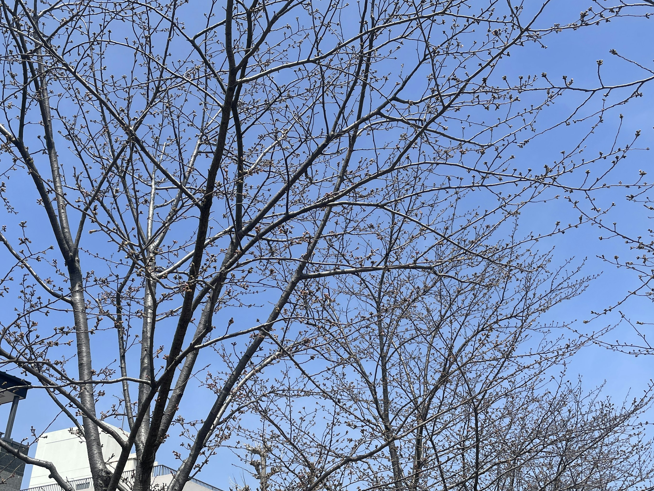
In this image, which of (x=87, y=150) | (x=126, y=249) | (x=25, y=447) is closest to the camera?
(x=126, y=249)

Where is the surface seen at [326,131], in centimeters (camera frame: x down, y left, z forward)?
(-88, 0, 485)

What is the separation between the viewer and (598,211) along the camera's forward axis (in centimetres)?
514

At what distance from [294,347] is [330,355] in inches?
60.7

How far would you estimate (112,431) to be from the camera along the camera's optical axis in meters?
4.37

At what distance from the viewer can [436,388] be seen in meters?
7.15

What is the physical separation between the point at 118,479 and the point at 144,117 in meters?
2.81

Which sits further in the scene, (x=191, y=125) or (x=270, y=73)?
(x=191, y=125)

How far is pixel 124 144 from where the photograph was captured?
5.06 metres

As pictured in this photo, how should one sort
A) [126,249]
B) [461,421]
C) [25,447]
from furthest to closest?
[461,421] → [25,447] → [126,249]

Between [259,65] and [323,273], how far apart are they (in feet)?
5.95

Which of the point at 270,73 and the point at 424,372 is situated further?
the point at 424,372

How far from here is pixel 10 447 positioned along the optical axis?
4.50m

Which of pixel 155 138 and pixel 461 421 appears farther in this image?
pixel 461 421

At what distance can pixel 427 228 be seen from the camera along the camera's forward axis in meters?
4.69

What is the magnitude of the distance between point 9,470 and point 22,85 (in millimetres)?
16331

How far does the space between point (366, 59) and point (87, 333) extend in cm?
321

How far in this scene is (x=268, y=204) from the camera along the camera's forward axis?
174 inches

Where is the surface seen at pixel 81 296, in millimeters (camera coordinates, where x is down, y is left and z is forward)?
(440, 2143, 5390)

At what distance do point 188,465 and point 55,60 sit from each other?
334cm

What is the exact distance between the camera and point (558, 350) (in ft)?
26.5

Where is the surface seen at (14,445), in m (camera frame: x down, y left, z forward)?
(3.91, 6.14, 12.06)

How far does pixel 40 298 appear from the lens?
15.8 ft
